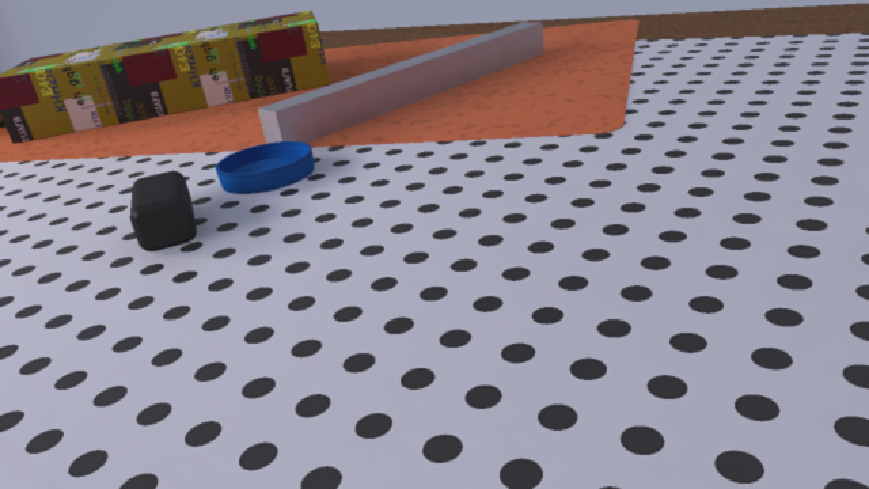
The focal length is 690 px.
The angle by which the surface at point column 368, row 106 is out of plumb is 0°.
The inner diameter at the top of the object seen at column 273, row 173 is 0.05m.
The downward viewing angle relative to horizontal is 26°.
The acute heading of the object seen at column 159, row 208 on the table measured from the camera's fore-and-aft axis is 17°.
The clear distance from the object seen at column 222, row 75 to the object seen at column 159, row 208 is 0.21m.
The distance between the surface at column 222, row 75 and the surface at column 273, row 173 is 0.23m.
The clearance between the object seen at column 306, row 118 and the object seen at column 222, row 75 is 0.10m.
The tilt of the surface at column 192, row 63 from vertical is 0°.
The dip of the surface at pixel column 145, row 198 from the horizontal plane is 1°.
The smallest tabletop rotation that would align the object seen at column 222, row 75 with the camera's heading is 82°.
